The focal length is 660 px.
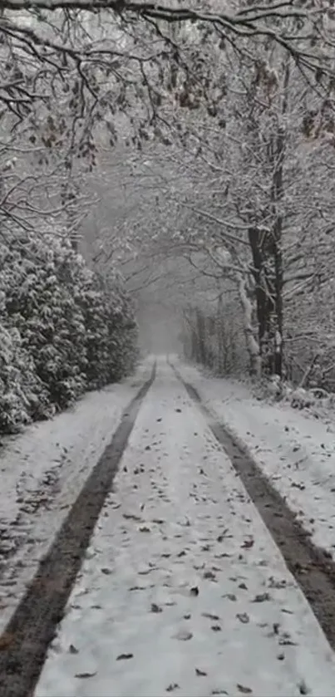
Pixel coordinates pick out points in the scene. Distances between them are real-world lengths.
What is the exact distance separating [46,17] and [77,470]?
6567 millimetres

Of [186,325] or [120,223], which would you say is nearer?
[120,223]

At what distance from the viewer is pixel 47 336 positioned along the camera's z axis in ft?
57.3

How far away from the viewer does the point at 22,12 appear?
6.58m

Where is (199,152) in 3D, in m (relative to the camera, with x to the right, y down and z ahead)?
(0.36, -2.23, 7.47)

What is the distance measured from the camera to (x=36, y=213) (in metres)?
9.85

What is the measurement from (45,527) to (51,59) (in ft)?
17.2

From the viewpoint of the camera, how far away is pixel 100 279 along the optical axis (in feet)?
92.6

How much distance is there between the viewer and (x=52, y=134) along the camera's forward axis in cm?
652

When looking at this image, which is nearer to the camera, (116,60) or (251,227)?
(116,60)

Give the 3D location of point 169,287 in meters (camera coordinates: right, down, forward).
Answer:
(0.08, -3.01, 32.09)

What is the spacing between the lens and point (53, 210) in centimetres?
992

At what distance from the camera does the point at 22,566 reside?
20.2ft

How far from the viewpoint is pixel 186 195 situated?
65.1ft

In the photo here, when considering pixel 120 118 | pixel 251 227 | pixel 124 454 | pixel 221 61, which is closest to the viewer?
pixel 221 61

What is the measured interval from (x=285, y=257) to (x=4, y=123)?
37.5 ft

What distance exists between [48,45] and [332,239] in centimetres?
1451

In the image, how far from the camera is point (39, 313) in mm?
16531

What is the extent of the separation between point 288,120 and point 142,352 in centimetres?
5705

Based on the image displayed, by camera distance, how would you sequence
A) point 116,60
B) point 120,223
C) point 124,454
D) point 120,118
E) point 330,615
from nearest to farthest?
point 330,615
point 116,60
point 124,454
point 120,118
point 120,223

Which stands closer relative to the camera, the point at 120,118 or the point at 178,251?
the point at 120,118

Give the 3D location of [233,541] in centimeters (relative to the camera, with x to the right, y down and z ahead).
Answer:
(68, 199, 676)

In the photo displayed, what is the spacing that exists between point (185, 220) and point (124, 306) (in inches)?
428
